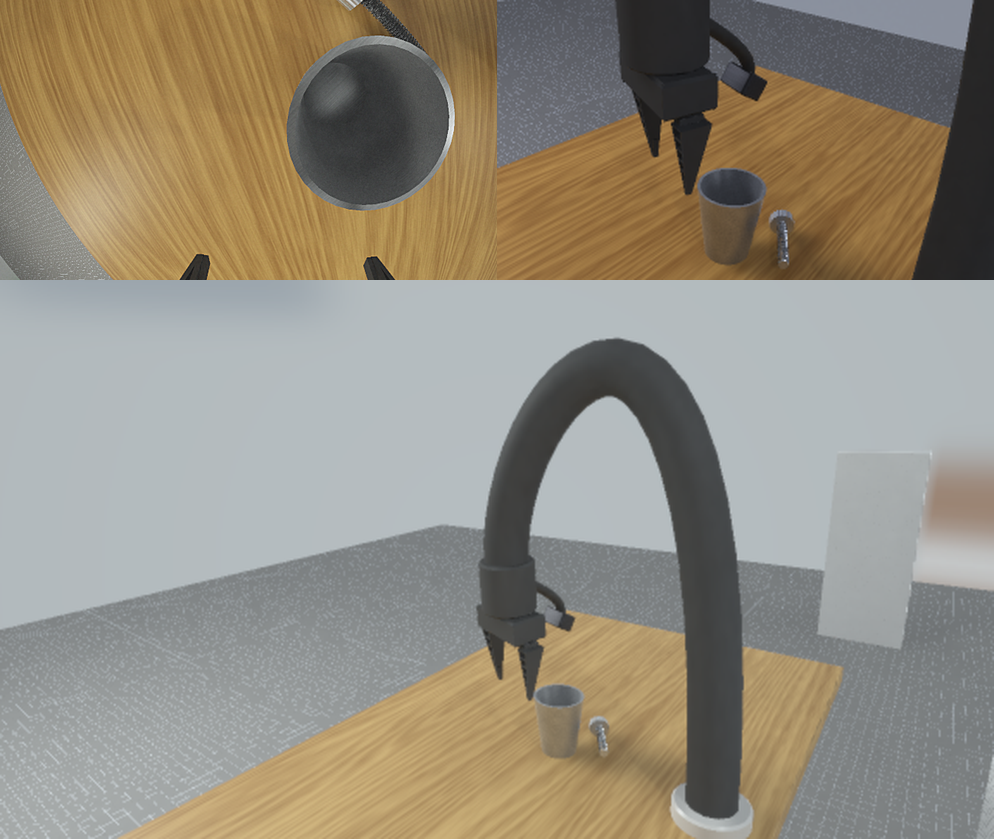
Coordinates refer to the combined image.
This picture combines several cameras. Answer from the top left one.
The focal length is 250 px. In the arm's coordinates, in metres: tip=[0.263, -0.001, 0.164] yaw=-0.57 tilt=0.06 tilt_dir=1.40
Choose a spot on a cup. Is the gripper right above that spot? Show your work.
Cup: pixel (370, 122)
Going straight down, the gripper lands at: (284, 162)
Error right in the picture ≈ 0.051 m
Error up in the picture ≈ 0.041 m
Picture right, in the arm's axes = (cos(yaw), sin(yaw)) = (cos(-0.57), sin(-0.57)) = (0.842, -0.540)
Picture up, in the arm's axes = (-sin(yaw), cos(yaw)) = (0.540, 0.842)
Move = error right × picture right + error up × picture up = 0.051 × (0.842, -0.540) + 0.041 × (0.540, 0.842) = (0.065, 0.007) m
Goal = tip + move = (0.263, -0.001) + (0.065, 0.007) = (0.328, 0.006) m
Length of the move = √(0.065² + 0.007²) = 0.065 m
Lined up (within 0.02 m)? 0.065 ≥ 0.02, so no
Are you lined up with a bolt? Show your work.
Bolt: pixel (375, 6)
Going straight down, the gripper lands at: (284, 162)
Error right in the picture ≈ 0.047 m
Error up in the picture ≈ 0.113 m
Picture right, in the arm's axes = (cos(yaw), sin(yaw)) = (cos(-0.57), sin(-0.57)) = (0.842, -0.540)
Picture up, in the arm's axes = (-sin(yaw), cos(yaw)) = (0.540, 0.842)
Move = error right × picture right + error up × picture up = 0.047 × (0.842, -0.540) + 0.113 × (0.540, 0.842) = (0.101, 0.070) m
Goal = tip + move = (0.263, -0.001) + (0.101, 0.070) = (0.364, 0.069) m
Length of the move = √(0.101² + 0.070²) = 0.123 m
Lined up (within 0.02 m)? 0.123 ≥ 0.02, so no
